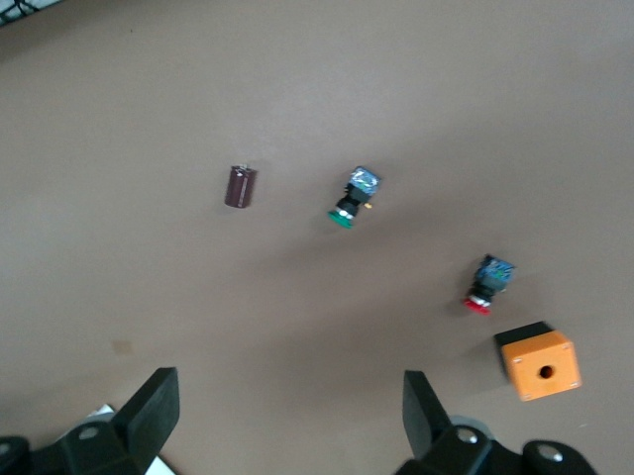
Distance of the surface at (101, 263) from the lens?
A. 21.9 inches
B. 14.7 inches
C. 9.8 inches
D. 6.6 inches
A. 21.9 inches
How far is the surface at (269, 279) from where the picture was taken?
A. 21.8 inches
B. 44.7 inches
A. 21.8 inches
I want to know how far the surface at (23, 38) is from the camera.
A. 19.1 inches
B. 4.4 inches
C. 11.7 inches
D. 7.2 inches
A. 19.1 inches
Which is the far one, the surface at (34, 314) or the surface at (371, 182)?
A. the surface at (34, 314)
B. the surface at (371, 182)
A. the surface at (34, 314)
what's the real distance the surface at (23, 38) to the surface at (371, 182)
A. 19.0 inches
B. 9.6 inches
A. 19.0 inches
